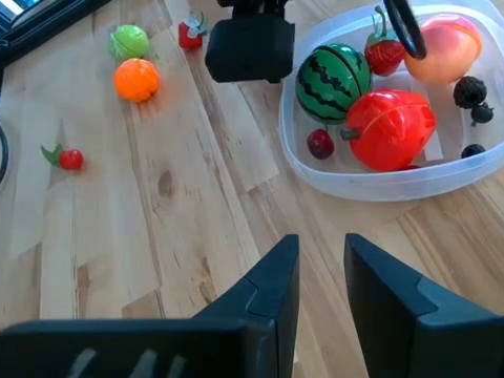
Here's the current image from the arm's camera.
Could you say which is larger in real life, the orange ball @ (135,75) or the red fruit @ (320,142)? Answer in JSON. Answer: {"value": "orange ball"}
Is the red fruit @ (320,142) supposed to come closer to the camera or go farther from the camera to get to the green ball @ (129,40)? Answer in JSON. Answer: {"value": "farther"}
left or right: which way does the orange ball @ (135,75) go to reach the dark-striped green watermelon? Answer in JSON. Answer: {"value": "right"}
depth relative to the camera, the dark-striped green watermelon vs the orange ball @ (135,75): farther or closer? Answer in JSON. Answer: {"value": "closer"}
